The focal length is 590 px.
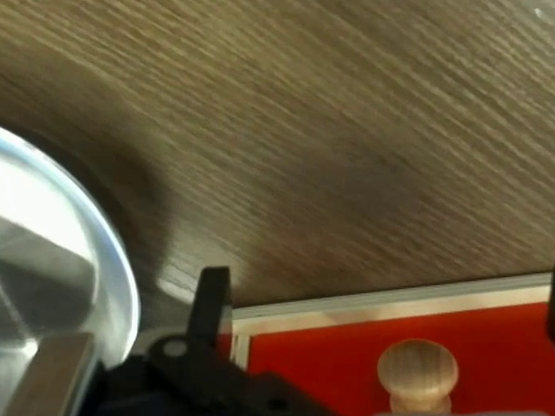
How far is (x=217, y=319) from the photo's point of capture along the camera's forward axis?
0.128 m

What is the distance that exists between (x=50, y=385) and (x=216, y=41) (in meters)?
0.125

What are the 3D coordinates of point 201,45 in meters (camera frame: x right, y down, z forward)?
(-0.024, -0.052, 0.193)

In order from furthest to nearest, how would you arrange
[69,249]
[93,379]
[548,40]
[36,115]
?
[69,249]
[36,115]
[548,40]
[93,379]

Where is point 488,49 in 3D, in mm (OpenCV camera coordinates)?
(67, -50, 186)

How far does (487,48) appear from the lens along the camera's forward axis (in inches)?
7.30

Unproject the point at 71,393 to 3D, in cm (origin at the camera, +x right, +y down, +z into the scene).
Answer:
(-3.5, 3.1, 10.0)

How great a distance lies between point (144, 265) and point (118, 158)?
46mm

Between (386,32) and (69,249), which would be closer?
(386,32)

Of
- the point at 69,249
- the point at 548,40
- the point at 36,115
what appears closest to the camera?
the point at 548,40

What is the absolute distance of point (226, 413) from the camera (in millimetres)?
90

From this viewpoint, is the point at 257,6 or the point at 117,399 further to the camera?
the point at 257,6

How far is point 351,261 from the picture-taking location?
22.5 cm

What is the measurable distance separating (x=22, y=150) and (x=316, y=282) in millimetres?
114

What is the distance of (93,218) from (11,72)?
0.184 feet

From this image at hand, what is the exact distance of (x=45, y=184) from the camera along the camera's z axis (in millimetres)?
214

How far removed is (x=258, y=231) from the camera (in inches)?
8.76

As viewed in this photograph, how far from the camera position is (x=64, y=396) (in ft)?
0.325

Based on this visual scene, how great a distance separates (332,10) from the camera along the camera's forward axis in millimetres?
184

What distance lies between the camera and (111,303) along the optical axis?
8.93 inches

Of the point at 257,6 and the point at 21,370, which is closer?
the point at 257,6

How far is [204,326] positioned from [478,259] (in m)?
0.132
